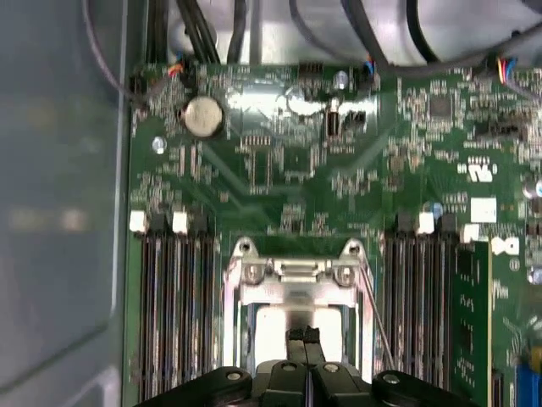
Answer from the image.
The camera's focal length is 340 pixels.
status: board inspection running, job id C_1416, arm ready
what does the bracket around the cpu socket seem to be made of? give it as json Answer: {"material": "metal"}
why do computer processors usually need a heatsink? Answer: a heatsink draws heat away from the processor so it doesn't overheat.
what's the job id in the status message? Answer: C_1416
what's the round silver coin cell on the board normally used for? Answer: keeping the clock and bios settings powered
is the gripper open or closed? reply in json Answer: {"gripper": "closed"}
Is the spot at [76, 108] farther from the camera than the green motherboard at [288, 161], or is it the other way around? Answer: The green motherboard at [288, 161]
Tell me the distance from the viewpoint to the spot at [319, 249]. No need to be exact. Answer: Roughly 172 millimeters
